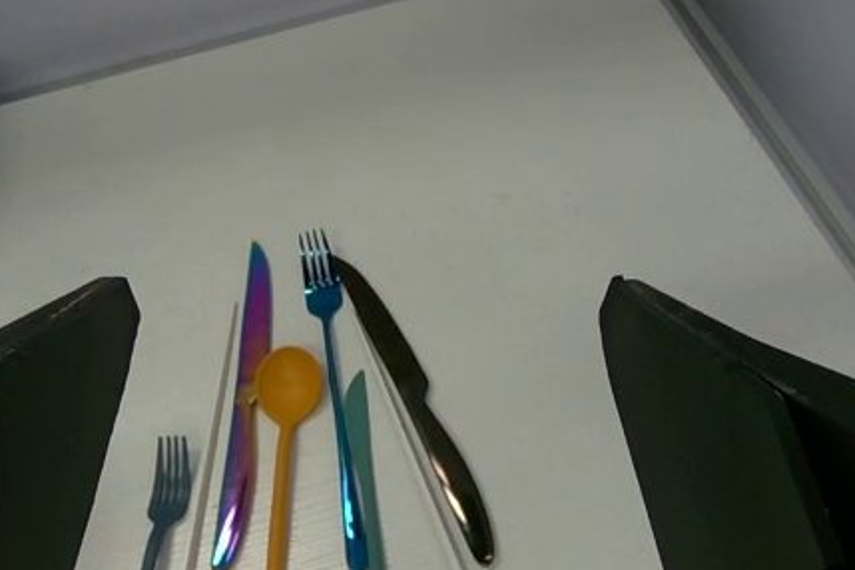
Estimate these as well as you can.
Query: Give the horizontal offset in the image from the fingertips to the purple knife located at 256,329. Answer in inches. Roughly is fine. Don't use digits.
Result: left: three inches
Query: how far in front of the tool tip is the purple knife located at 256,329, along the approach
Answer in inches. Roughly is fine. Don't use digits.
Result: seven inches
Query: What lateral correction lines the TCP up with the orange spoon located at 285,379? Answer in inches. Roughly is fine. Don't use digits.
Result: left: two inches
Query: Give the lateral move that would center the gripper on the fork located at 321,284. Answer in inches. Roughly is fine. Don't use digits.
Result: left: one inch
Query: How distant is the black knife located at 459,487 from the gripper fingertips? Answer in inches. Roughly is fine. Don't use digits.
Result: twelve inches
